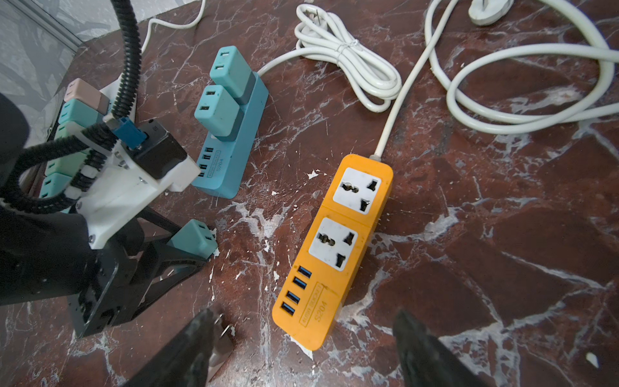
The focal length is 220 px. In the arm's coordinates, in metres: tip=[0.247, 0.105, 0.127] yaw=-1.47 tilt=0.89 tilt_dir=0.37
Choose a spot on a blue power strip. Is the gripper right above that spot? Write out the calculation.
Blue power strip: pixel (224, 156)
Going straight down, the gripper lands at: (338, 306)
Offset right in the picture ≈ -0.129 m
Offset up in the picture ≈ 0.149 m
Picture right, in the arm's axes = (cos(yaw), sin(yaw)) = (cos(-1.47), sin(-1.47)) = (0.101, -0.995)
Picture up, in the arm's axes = (-sin(yaw), cos(yaw)) = (0.995, 0.101)
Move = offset right * picture right + offset up * picture up = -0.129 * (0.101, -0.995) + 0.149 * (0.995, 0.101) = (0.135, 0.143) m
Goal = tip + move = (0.247, 0.105) + (0.135, 0.143) = (0.382, 0.248) m
Distance to move = sqrt(0.135^2 + 0.143^2) = 0.197 m
Lined up (within 0.02 m)? 0.197 >= 0.02, so no
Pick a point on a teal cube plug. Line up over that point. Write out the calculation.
Teal cube plug: pixel (194, 239)
Going straight down, the gripper lands at: (338, 306)
Offset right in the picture ≈ -0.160 m
Offset up in the picture ≈ 0.059 m
Picture right, in the arm's axes = (cos(yaw), sin(yaw)) = (cos(-1.47), sin(-1.47)) = (0.101, -0.995)
Picture up, in the arm's axes = (-sin(yaw), cos(yaw)) = (0.995, 0.101)
Move = offset right * picture right + offset up * picture up = -0.160 * (0.101, -0.995) + 0.059 * (0.995, 0.101) = (0.043, 0.165) m
Goal = tip + move = (0.247, 0.105) + (0.043, 0.165) = (0.290, 0.270) m
Distance to move = sqrt(0.043^2 + 0.165^2) = 0.171 m
Lined up before the move (within 0.02 m)? 0.171 >= 0.02, so no
